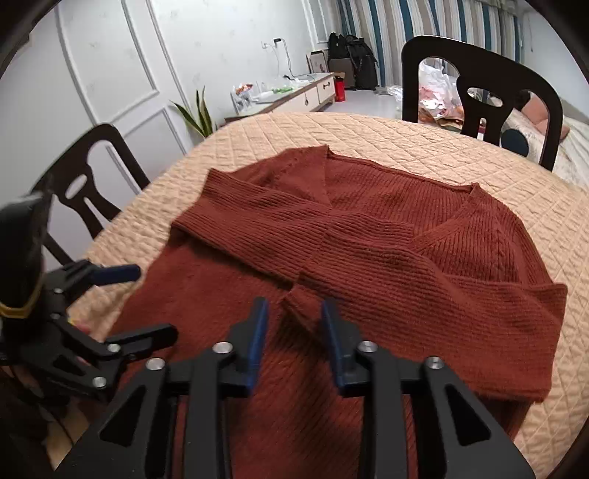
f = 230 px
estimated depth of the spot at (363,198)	0.197 metres
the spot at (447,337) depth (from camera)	0.103 metres
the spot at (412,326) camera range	0.114 metres
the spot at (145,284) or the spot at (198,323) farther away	the spot at (145,284)
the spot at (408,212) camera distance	0.177 metres
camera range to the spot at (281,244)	0.170 metres
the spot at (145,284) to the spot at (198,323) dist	0.078 metres
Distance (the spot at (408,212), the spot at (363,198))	0.043 metres
